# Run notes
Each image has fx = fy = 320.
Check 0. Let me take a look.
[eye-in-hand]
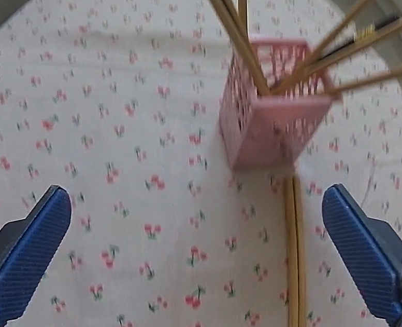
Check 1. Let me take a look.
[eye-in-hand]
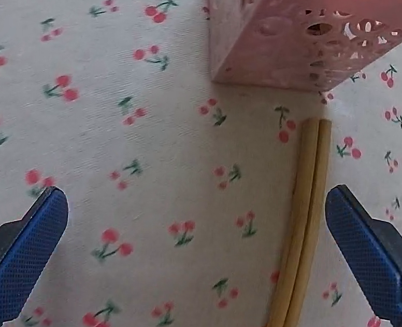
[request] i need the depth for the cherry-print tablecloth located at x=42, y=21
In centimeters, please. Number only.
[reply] 13.8
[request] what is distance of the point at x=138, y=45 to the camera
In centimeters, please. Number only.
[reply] 14.8
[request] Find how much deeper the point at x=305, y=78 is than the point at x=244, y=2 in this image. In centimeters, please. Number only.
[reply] 4.6
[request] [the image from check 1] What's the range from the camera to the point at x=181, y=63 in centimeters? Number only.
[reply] 15.1
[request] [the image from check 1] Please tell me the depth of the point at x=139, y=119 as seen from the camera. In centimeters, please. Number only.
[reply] 14.3
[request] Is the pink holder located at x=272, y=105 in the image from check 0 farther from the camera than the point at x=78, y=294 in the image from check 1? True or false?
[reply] True.
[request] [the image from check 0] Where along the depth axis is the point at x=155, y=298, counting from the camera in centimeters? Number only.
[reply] 23.7
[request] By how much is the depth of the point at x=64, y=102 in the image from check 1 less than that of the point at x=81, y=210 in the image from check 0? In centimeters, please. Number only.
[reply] 12.8
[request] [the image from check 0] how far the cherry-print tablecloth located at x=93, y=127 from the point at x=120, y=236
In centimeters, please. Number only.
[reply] 11.6
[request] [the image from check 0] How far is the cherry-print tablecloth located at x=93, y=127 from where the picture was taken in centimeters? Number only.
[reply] 30.8
